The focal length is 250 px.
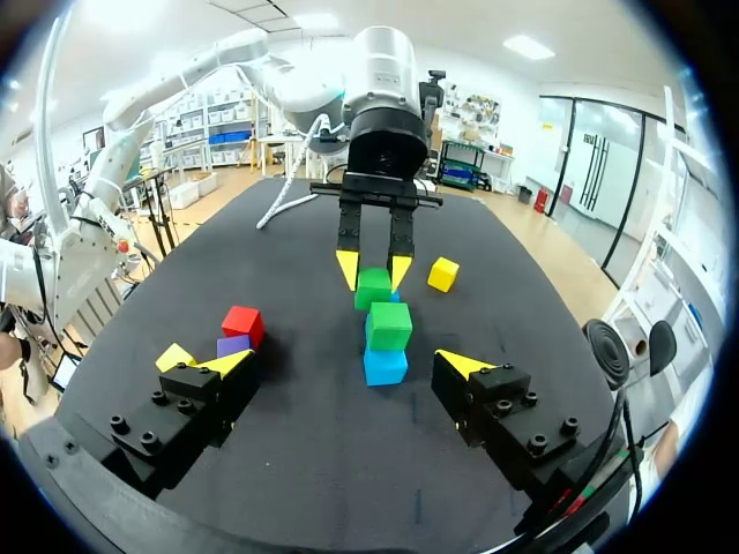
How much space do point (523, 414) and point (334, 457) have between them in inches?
5.95

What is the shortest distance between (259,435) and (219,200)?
3.025m

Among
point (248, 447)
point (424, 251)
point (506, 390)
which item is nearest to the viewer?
point (506, 390)

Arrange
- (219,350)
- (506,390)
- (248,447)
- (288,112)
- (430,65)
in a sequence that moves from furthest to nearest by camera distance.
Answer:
(430,65) → (288,112) → (219,350) → (248,447) → (506,390)

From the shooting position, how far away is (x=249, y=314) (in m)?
0.213

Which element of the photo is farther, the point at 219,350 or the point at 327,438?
the point at 219,350

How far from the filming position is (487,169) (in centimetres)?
395.2

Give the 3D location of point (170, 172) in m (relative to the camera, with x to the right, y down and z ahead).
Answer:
(-3.819, -2.001, 3.757)

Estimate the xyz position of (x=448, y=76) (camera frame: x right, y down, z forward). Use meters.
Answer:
(1.723, -3.456, 3.138)

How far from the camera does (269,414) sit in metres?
0.164

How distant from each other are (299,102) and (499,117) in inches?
196.79

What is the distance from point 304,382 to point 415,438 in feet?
0.347

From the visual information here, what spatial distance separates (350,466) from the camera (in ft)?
0.443

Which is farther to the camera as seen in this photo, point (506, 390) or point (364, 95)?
point (364, 95)

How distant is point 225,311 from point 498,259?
0.439 m

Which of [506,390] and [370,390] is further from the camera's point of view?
[370,390]

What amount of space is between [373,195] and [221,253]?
0.255m

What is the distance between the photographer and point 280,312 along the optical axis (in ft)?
0.851

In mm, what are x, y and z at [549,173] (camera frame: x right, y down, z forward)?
(4066, -1961, 3558)

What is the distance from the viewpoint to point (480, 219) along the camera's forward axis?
53.8 centimetres

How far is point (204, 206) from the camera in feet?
7.954

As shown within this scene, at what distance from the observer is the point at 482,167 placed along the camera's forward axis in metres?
3.972

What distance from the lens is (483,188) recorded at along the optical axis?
3.929 m
